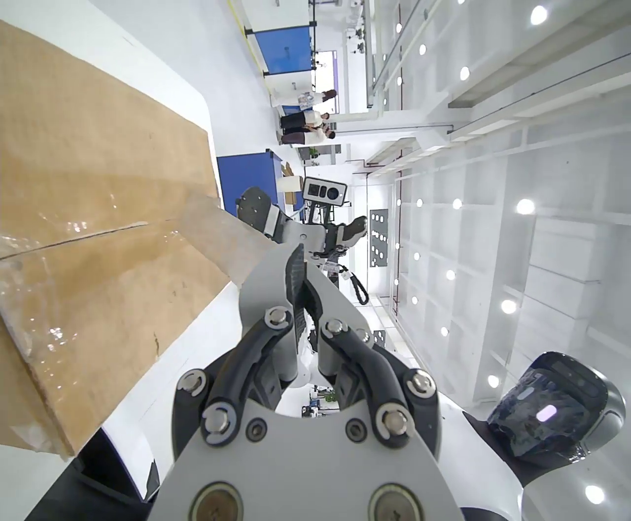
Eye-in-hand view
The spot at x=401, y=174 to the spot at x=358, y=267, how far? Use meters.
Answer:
3.391 m
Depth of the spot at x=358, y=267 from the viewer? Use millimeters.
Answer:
8066 mm
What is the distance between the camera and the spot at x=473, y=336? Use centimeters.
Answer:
528.2 cm
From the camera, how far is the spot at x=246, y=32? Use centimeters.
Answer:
344.6 cm
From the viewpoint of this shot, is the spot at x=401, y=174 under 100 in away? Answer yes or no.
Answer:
No
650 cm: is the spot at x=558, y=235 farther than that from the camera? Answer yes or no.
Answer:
No
